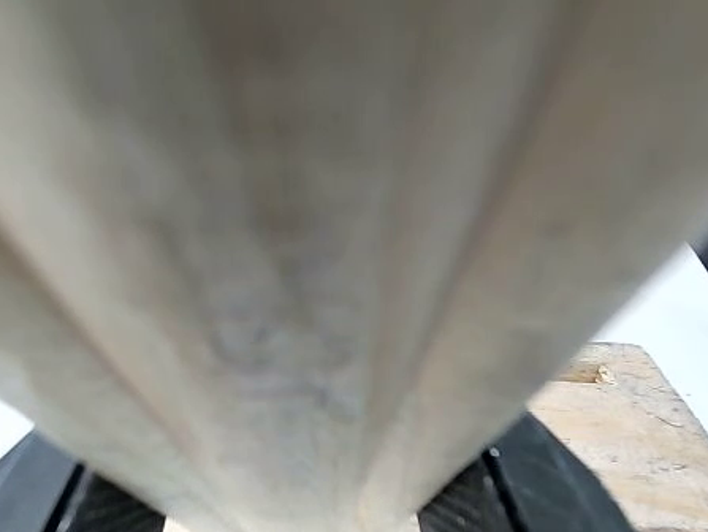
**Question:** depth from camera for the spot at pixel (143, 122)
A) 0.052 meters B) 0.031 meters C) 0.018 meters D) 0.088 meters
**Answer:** B)

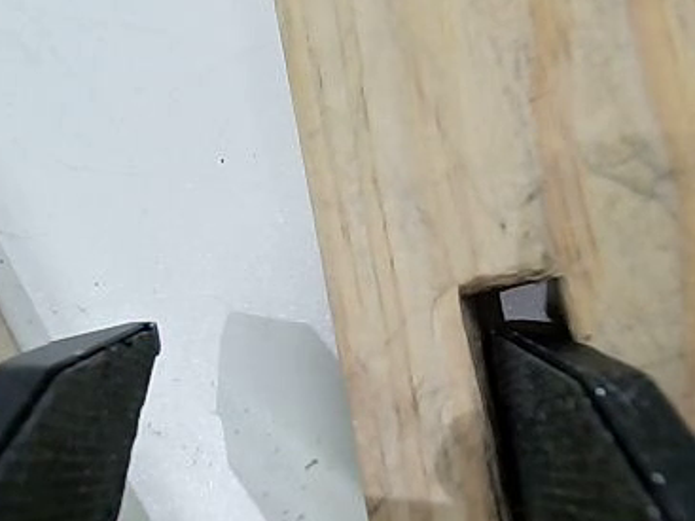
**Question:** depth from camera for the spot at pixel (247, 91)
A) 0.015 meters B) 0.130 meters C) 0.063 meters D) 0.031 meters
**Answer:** B)

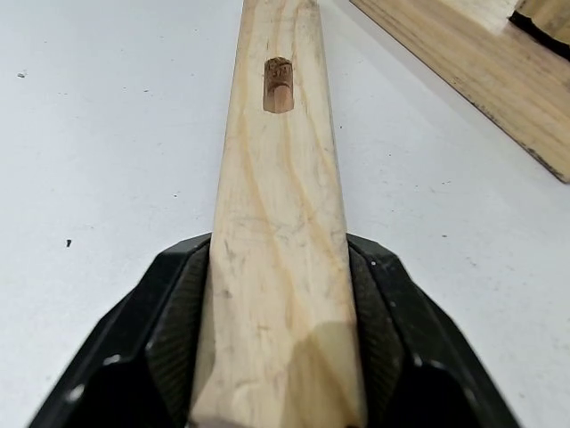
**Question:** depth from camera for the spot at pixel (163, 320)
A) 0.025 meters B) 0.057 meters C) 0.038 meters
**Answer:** B)

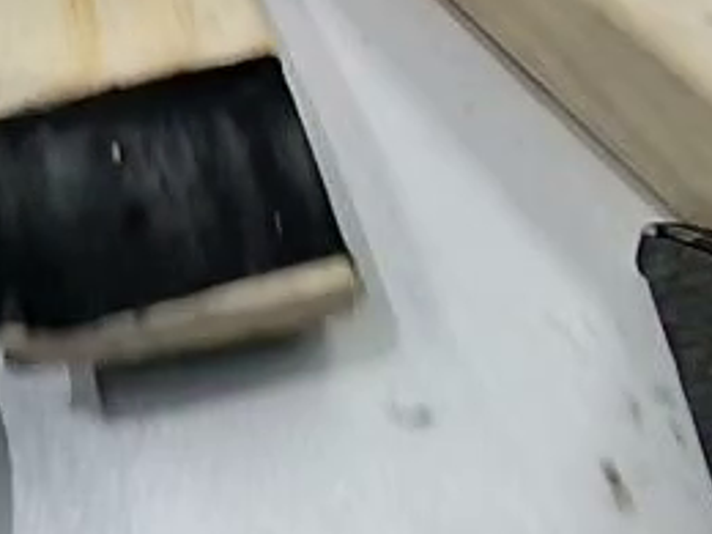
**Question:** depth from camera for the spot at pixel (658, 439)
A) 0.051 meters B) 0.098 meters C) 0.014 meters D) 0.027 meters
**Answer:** B)

